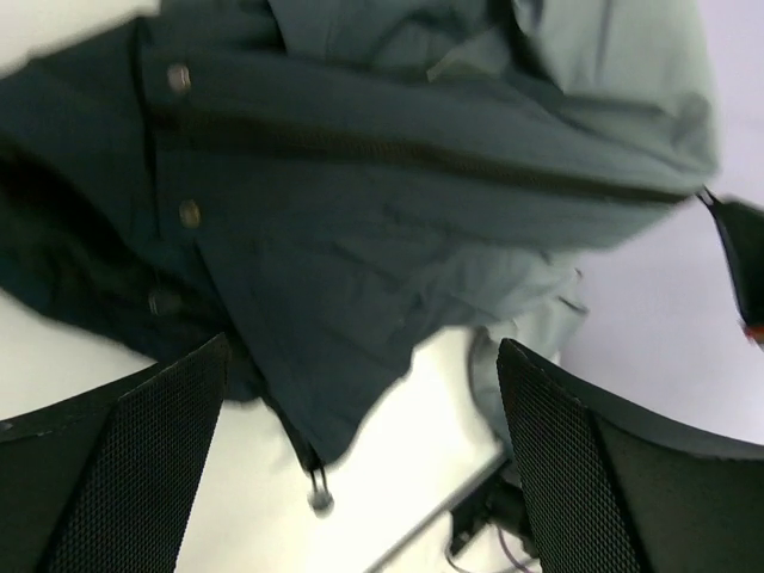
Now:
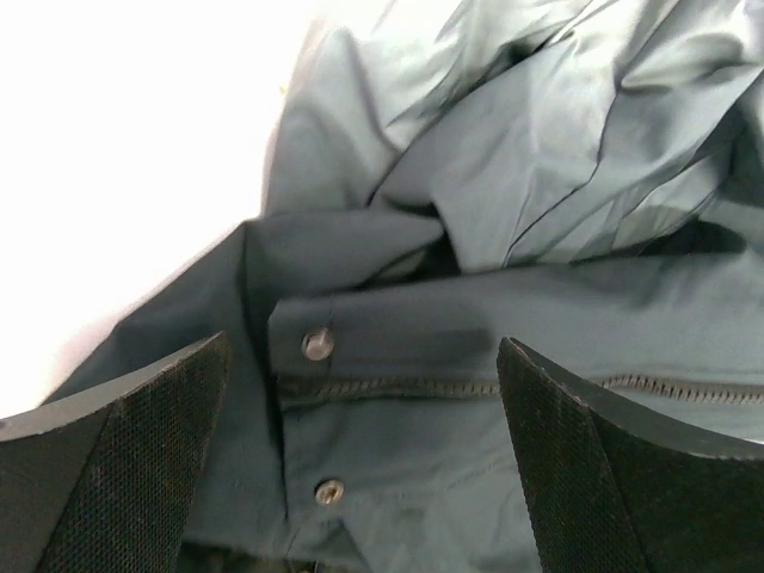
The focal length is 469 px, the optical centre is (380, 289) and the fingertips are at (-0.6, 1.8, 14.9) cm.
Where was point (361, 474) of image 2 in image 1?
[215, 202]
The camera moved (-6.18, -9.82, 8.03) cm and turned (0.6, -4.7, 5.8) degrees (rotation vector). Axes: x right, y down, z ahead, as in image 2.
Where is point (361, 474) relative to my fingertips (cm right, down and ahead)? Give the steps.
Same point in image 1: (215, 202)
Lens distortion: small
Without the rotation = (215, 202) rotated by (-0.6, 4.7, -5.8) degrees = (250, 224)
Shift in y = 224 - 474 = -250 px
Pixels from centre = 224 - 289 = -65 px
Depth = (focal length · move down - pixels from centre · move ahead) / shift = (469 · (-9.82) - (-65) · 8.03) / (-250) = (-4605.58 - (-521.95)) / (-250) = -4083.63 / (-250) = 16.3 cm
Right of the camera = (x - centre x) · depth / focal length = (361 - 380) · 16.3 / 469 = -0.7 cm
Down from the camera = (y - centre y) · depth / focal length = (474 - 289) · 16.3 / 469 = 6.4 cm
Offset = (right, down, depth) - fingertips = (-0.7, 6.4, 16.3) - (-0.6, 1.8, 14.9) = (-0.1, 4.6, 1.4) cm
Between the fingers? no
